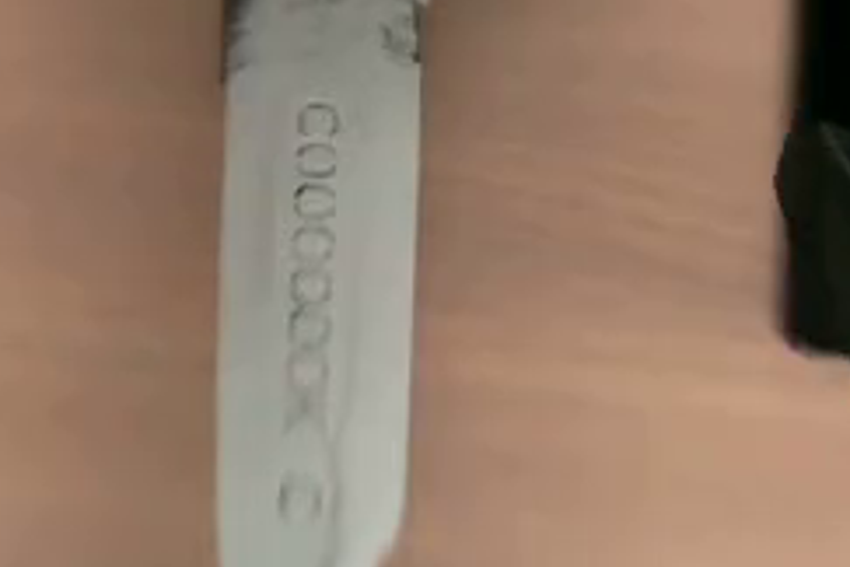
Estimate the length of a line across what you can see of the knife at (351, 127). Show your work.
Actual size ≈ 4.4 cm
Edges: (226, 117), (421, 133)
Size in pixels = √((421 − 226)² + (133 − 117)²) = 196 px
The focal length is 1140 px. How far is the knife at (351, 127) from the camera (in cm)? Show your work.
Distance = focal length × actual size / size in pixels = 1140 × 4.4 / 196 = 25.6 cm
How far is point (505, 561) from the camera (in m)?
0.250
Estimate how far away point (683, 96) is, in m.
0.266
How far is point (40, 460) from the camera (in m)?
0.257
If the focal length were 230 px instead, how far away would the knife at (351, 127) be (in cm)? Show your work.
Distance = focal length × actual size / size in pixels = 230 × 4.4 / 196 = 5.2 cm
